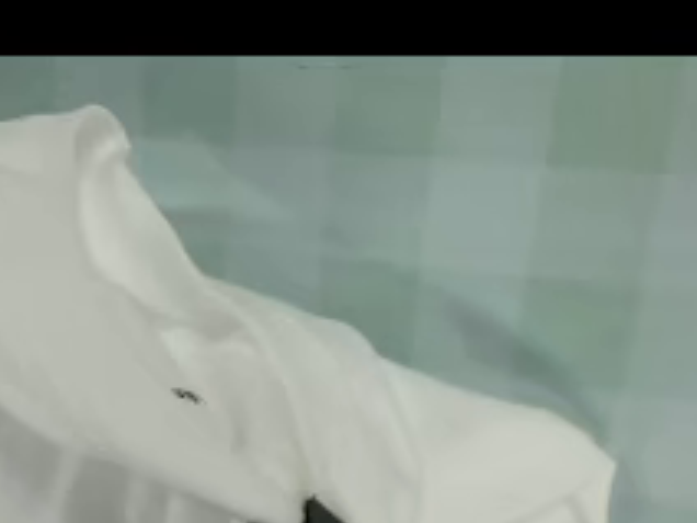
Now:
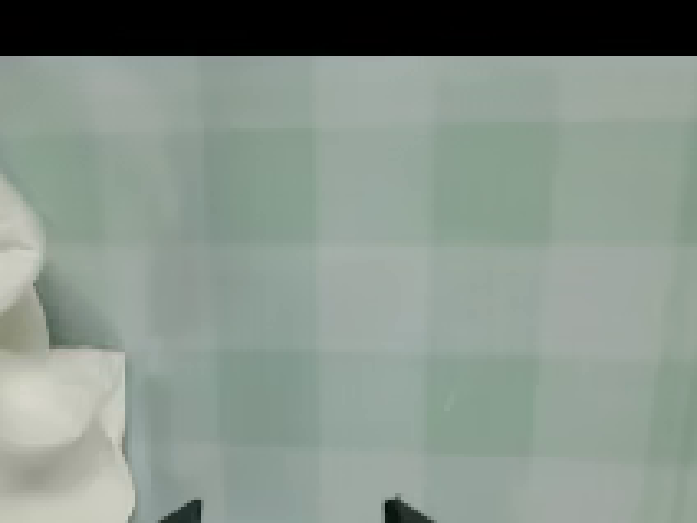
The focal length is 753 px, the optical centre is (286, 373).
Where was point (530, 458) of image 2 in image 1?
out of view
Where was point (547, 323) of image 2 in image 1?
out of view
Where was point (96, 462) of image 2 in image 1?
out of view
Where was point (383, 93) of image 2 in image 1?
out of view
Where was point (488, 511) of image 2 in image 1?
out of view
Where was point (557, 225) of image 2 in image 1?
out of view
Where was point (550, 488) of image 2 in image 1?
out of view
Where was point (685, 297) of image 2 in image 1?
out of view
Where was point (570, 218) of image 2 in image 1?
out of view
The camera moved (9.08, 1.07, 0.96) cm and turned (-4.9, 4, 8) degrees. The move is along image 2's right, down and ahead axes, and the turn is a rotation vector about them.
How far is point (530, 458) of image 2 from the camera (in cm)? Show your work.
In image 1: out of view, so can't triangulate
Depth ≈ 30.7 cm
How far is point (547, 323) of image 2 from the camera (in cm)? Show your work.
In image 1: out of view, so can't triangulate
Depth ≈ 28.7 cm
